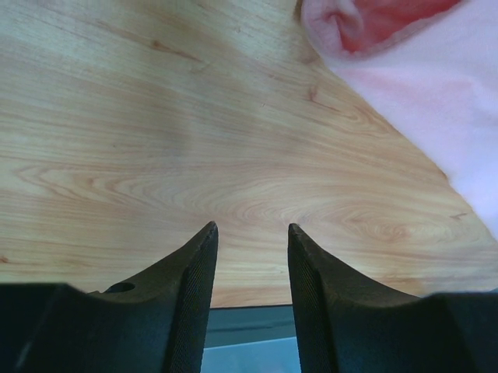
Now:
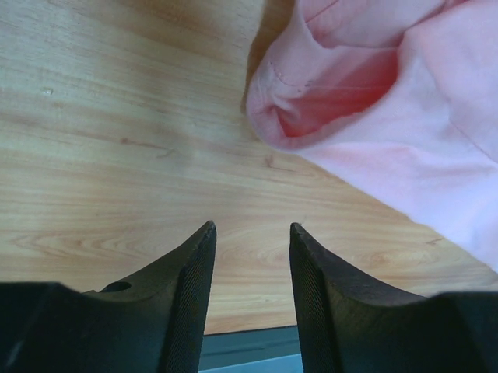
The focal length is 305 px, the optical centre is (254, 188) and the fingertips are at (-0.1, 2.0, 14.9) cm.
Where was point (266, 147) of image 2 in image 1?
[313, 73]
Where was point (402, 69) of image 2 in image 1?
out of view
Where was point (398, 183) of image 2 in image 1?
[451, 129]
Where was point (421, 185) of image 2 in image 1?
[474, 134]
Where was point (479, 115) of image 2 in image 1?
out of view
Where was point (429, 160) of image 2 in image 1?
[488, 102]
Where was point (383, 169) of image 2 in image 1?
[438, 110]
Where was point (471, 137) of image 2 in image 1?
out of view
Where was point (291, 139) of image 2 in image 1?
[349, 53]
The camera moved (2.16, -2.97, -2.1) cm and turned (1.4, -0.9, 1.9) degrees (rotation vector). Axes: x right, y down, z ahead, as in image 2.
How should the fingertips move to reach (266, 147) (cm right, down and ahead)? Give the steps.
Same point in image 1: (313, 73)
Lens distortion: small
With the camera's turn undone = (313, 73) rotated by (-1.4, 0.9, -1.9) degrees = (314, 79)
Parallax in y = 79 - 147 = -68 px
Pixels from centre = 79 - 188 = -109 px
Depth = (focal length * move down - pixels from centre * move ahead) / parallax = (305 * (-2.97) - (-109) * (-2.1)) / (-68) = (-905.85 - 228.9) / (-68) = -1134.75 / (-68) = 16.7 cm
Right of the camera = (x - centre x) * depth / focal length = (266 - 254) * 16.7 / 305 = 0.7 cm
Down from the camera = (y - centre y) * depth / focal length = (147 - 188) * 16.7 / 305 = -2.2 cm
From the fingertips = (right, down, depth) - fingertips = (0.7, -2.2, 16.7) - (-0.1, 2.0, 14.9) = (0.8, -4.2, 1.8) cm
Would closing now pinch that exact spot? no
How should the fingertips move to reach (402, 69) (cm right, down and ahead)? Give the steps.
Same point in image 1: out of view, so can't triangulate
Depth by eye: about 13.1 cm
Right of the camera: about 6.5 cm
Down from the camera: about -5.2 cm
From the fingertips = (right, down, depth) - fingertips = (6.5, -5.2, 13.1) - (-0.1, 2.0, 14.9) = (6.6, -7.2, -1.8) cm
Would closing now pinch that exact spot? no
